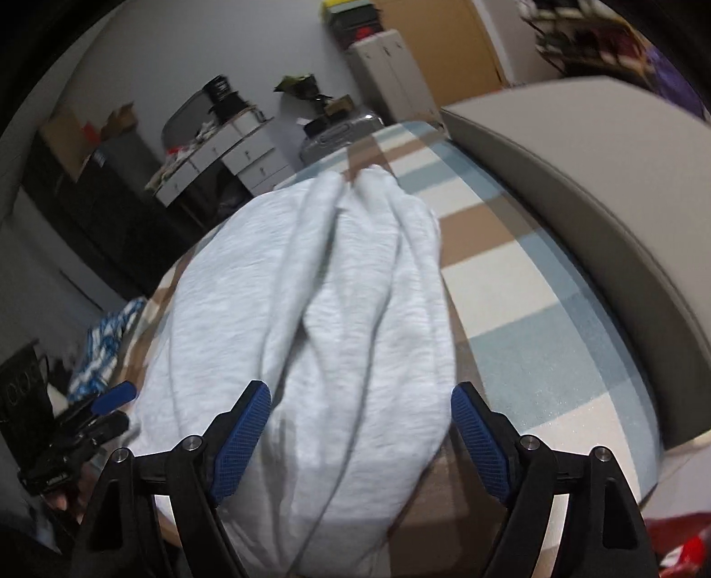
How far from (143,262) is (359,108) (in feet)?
6.24

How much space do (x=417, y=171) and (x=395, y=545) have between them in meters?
0.33

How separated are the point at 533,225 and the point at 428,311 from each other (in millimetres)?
114

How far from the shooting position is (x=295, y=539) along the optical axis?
0.273ft

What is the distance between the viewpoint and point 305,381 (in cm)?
12.6

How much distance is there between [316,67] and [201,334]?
1942 millimetres

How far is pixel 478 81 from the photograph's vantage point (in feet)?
4.58

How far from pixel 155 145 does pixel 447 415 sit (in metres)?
2.43

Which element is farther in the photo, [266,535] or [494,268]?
[494,268]

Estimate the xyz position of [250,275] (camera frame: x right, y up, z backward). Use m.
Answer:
(-0.067, 0.009, -0.170)

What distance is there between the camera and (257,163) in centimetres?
149.0

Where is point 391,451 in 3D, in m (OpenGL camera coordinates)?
(0.015, -0.067, -0.102)

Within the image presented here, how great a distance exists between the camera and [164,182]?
142.3 cm

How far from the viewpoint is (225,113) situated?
1.27 metres

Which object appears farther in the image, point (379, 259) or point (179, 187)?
point (179, 187)

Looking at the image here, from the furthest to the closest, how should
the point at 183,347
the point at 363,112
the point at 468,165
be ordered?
1. the point at 363,112
2. the point at 468,165
3. the point at 183,347

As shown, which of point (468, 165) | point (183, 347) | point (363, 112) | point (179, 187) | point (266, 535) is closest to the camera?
point (266, 535)

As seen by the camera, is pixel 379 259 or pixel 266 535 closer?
pixel 266 535

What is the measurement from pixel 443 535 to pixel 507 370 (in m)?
0.09

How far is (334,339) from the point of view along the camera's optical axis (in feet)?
0.44

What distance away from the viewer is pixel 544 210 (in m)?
0.16

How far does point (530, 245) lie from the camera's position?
0.16m

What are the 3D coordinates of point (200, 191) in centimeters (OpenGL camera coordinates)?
(-115.9, 74.3, -178.6)
